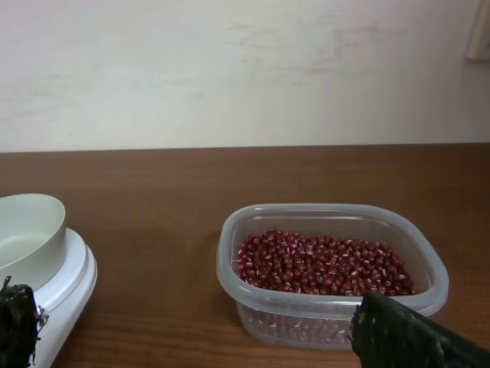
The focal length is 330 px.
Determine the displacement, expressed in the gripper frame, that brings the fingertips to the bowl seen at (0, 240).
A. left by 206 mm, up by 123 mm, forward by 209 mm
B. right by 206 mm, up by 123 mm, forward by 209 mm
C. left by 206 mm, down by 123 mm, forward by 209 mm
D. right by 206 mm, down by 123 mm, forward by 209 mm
C

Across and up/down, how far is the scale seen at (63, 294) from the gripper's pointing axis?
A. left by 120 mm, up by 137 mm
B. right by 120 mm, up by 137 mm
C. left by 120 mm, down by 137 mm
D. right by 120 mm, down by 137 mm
C

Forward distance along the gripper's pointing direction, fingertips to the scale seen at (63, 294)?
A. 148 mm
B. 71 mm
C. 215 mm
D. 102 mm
A

